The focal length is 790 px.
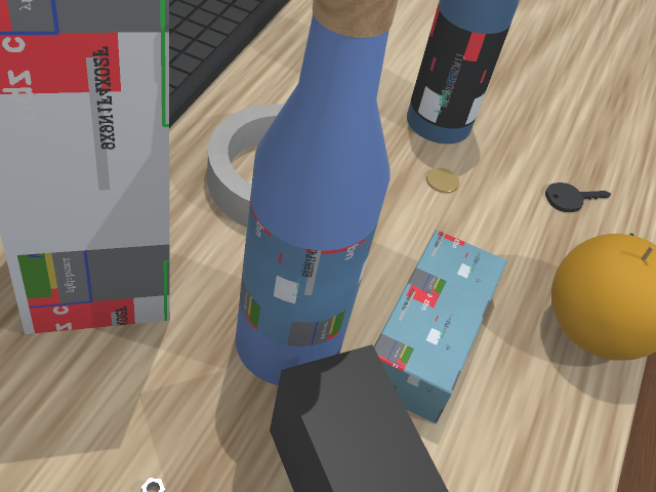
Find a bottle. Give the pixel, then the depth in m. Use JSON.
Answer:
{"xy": [316, 195], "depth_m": 0.322}

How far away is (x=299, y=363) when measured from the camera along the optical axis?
412mm

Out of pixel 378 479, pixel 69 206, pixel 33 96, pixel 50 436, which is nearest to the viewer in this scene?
pixel 33 96

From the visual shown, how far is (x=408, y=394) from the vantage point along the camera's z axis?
0.42m

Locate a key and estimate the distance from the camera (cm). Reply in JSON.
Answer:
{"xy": [570, 197], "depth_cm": 56.0}

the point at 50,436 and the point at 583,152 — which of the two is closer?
the point at 50,436

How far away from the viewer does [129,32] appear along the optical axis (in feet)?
0.98

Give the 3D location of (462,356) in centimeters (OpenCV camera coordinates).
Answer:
(7.1, 5.8, 41.9)

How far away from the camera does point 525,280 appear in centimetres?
50.6

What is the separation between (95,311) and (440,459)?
199 mm

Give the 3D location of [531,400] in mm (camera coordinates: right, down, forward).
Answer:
(115, 87, 447)

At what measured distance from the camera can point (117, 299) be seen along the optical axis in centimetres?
42.1

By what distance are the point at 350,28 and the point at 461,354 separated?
0.21 meters

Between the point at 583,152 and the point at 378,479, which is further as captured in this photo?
the point at 583,152

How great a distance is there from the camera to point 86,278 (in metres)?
0.40

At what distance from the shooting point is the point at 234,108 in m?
0.57

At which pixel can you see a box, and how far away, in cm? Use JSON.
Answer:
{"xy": [438, 322], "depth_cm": 43.2}

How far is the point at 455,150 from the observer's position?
580mm

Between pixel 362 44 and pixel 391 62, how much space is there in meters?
0.37

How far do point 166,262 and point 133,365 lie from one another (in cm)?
6.2

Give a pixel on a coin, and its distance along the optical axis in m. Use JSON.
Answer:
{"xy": [443, 179], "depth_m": 0.554}
